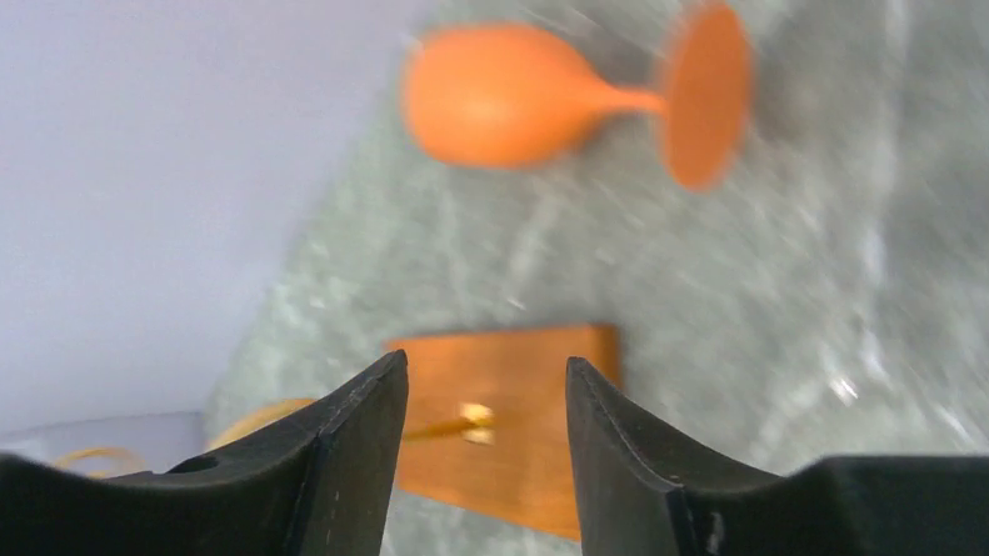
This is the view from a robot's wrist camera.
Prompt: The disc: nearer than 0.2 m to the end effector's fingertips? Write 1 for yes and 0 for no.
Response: 1

